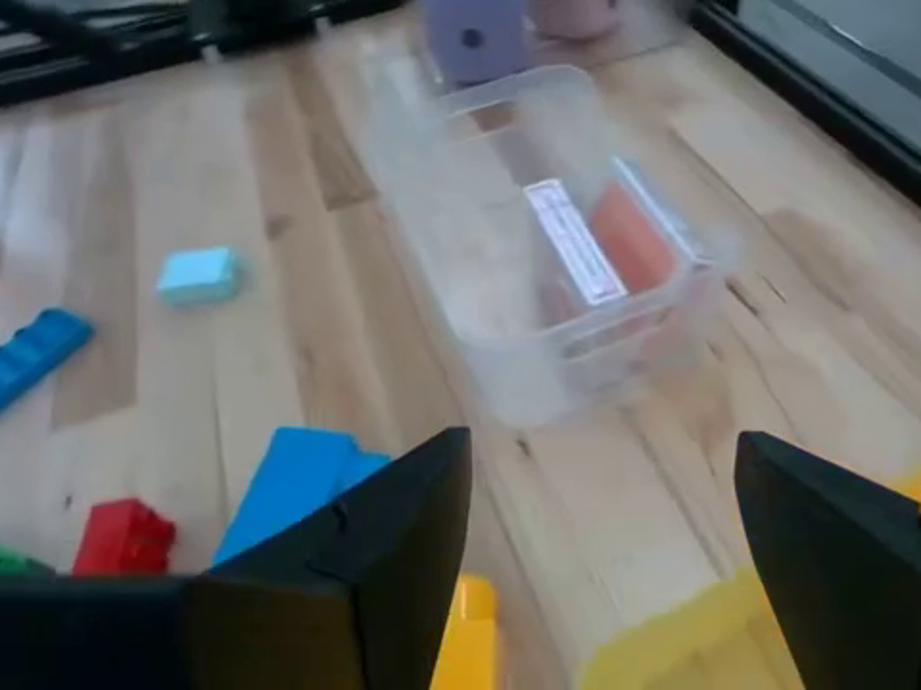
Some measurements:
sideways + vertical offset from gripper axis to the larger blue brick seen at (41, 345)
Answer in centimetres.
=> The gripper should go 31.1 centimetres to the left and 7.1 centimetres down.
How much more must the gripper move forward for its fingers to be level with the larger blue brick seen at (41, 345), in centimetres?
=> 24.8 centimetres forward.
